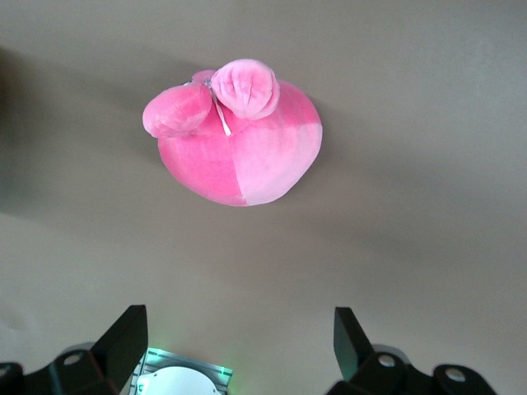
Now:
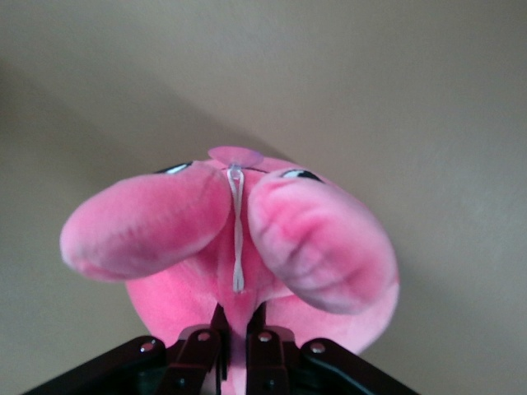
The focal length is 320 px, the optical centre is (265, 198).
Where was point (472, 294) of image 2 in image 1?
[386, 103]
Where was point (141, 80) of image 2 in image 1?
[117, 37]
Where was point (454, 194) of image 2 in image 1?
[346, 35]
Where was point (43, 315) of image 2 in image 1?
[122, 220]
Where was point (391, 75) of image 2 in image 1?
out of view
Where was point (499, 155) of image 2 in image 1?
out of view
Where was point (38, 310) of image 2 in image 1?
[118, 217]
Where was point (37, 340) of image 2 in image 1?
[125, 237]
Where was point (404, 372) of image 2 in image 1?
[363, 177]
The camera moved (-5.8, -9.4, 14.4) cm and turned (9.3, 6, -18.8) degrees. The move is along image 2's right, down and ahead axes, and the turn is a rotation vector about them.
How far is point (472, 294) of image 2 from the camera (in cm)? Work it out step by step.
In image 1: (386, 103)
Lens distortion: small
With the camera's turn undone = (386, 103) rotated by (-9.3, -6, 18.8) degrees = (361, 195)
Parallax in x = 361 - 472 = -111 px
Pixels from centre = 361 - 265 = 96 px
Depth = (focal length · move right - pixels from centre · move ahead) / parallax = (320 · (-5.8) - 96 · 14.4) / (-111) = (-1856 - 1382.4) / (-111) = -3238.4 / (-111) = 29.2 cm
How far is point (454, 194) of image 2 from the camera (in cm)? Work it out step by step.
In image 1: (346, 35)
Lens distortion: small
With the camera's turn undone = (346, 35) rotated by (-9.3, -6, 18.8) degrees = (344, 124)
Parallax in x = 344 - 454 = -110 px
Pixels from centre = 344 - 265 = 79 px
Depth = (focal length · move right - pixels from centre · move ahead) / parallax = (320 · (-5.8) - 79 · 14.4) / (-110) = (-1856 - 1137.6) / (-110) = -2993.6 / (-110) = 27.2 cm
